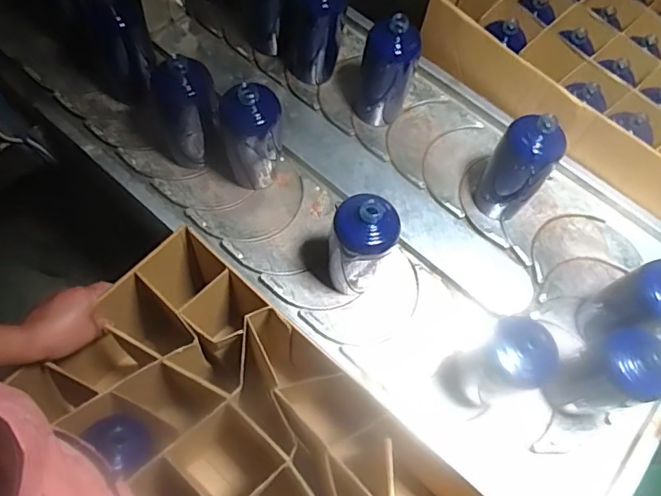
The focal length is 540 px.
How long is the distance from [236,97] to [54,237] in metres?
0.83

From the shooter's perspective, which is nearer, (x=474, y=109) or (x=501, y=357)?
(x=501, y=357)

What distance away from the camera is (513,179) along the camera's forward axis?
803 millimetres

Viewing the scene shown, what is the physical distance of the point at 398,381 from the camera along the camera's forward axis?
0.75 meters

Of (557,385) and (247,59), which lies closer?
(557,385)

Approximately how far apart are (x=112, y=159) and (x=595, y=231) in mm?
763

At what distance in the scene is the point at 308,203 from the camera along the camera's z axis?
83.6 cm

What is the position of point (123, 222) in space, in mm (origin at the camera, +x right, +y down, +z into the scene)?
(-507, -63, 1327)

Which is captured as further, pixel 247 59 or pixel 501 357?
pixel 247 59

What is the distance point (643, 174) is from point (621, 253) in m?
0.13

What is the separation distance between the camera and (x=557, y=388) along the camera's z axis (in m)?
0.69

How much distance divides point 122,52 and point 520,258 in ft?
2.30

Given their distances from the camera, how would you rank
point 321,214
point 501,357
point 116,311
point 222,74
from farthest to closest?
point 222,74
point 321,214
point 116,311
point 501,357

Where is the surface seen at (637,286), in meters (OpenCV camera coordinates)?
(0.391, 0.048, 0.691)

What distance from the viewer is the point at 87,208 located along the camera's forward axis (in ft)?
4.12

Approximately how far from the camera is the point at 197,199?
81.6 cm

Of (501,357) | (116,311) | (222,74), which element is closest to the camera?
(501,357)

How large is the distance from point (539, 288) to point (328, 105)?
0.45 m

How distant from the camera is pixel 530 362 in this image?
59.0cm

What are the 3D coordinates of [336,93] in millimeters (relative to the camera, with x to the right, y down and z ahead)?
(10, -262, 918)

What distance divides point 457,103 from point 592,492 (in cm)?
63.0

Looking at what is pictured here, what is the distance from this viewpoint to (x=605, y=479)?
27.96 inches

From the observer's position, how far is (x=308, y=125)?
35.07 inches
